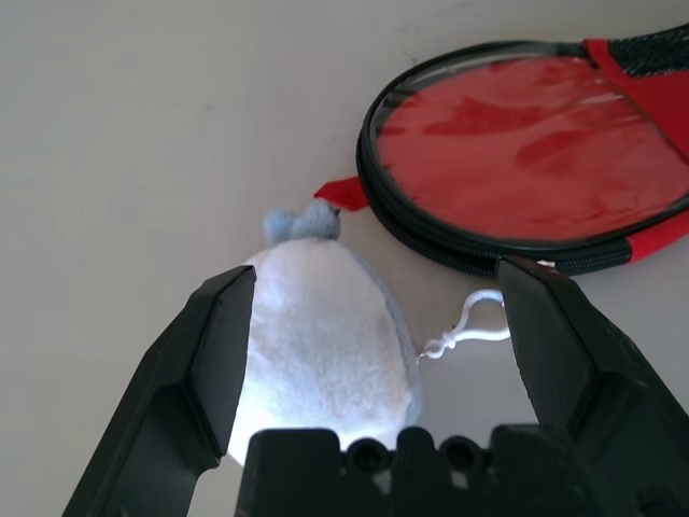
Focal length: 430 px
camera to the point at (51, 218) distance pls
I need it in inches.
approx. 10.8in
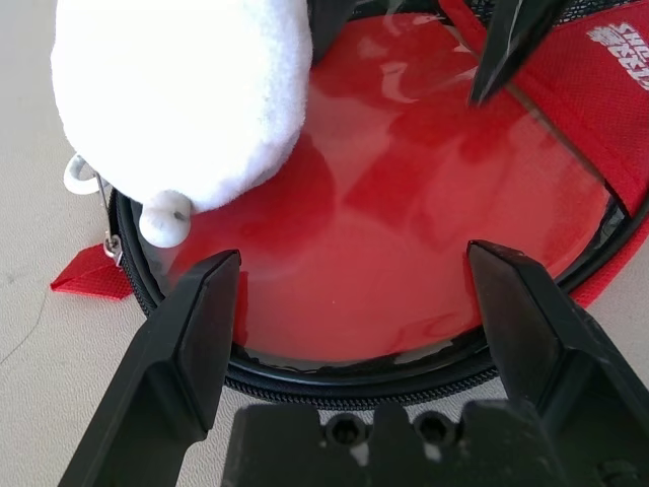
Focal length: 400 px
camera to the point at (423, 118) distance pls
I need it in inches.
approx. 6.0in
